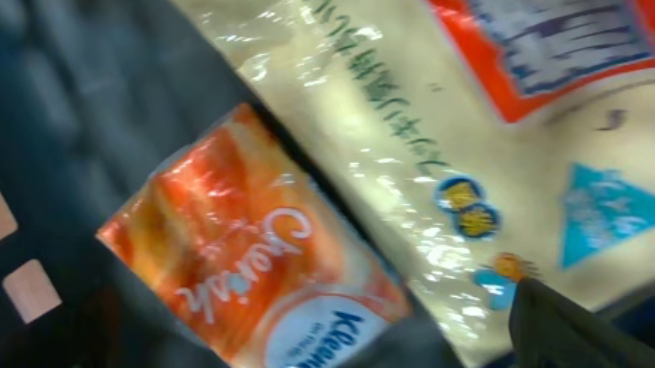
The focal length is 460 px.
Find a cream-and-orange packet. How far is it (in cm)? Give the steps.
Pixel: (232, 237)
Opposite edges: (169, 166), (337, 365)
Size in pixels = √((337 - 169)² + (365 - 166)²) = 260 px
Physical size ≈ 7.4 cm
Depth = focal length · physical size / size in pixels = 460 · 7.4 / 260 = 13.1 cm
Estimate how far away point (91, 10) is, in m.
0.136
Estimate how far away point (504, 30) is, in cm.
9.8
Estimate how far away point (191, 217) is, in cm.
12.7
